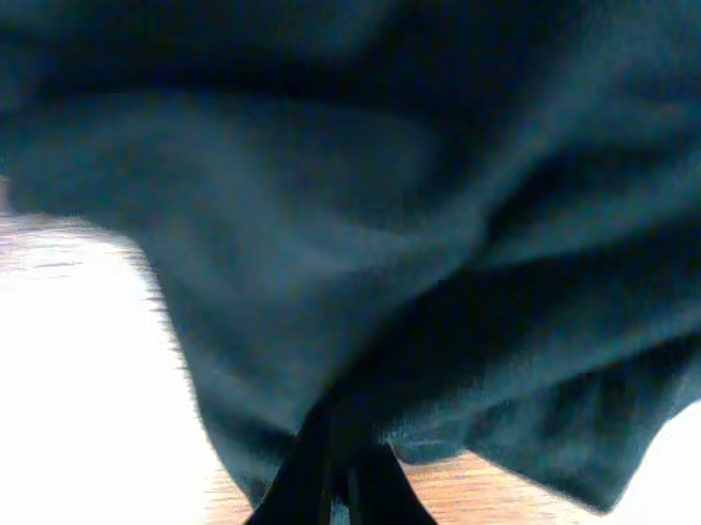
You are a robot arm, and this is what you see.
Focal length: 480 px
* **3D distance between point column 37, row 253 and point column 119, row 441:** 1.8 inches
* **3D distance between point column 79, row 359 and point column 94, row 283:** 0.7 inches
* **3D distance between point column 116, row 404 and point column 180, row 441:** 0.6 inches
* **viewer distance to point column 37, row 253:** 3.2 inches
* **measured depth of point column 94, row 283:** 3.3 inches
